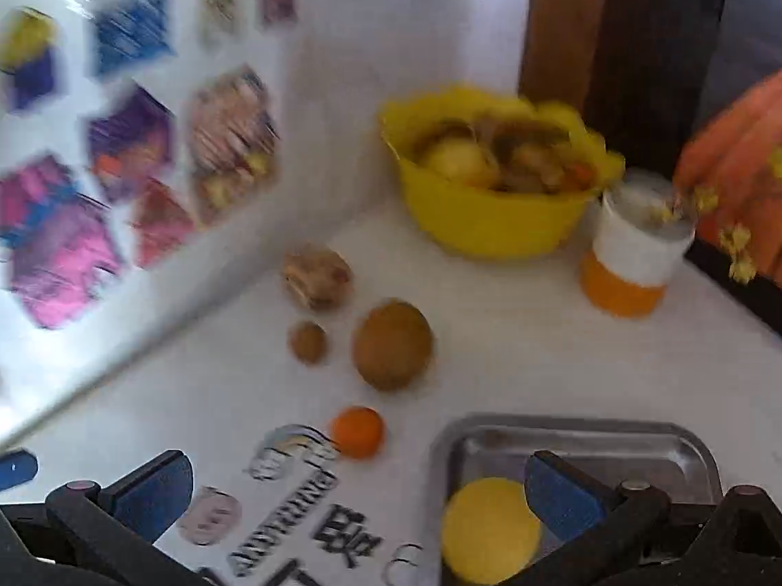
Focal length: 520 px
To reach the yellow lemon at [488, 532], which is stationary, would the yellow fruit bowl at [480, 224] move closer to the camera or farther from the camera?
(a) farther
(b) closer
b
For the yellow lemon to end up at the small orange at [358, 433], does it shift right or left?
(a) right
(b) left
b
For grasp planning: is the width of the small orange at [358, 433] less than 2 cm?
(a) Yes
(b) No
b
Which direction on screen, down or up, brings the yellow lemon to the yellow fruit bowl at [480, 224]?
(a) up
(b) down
a
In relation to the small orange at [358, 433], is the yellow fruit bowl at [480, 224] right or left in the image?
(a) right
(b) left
a
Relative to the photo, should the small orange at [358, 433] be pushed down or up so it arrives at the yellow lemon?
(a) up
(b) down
b
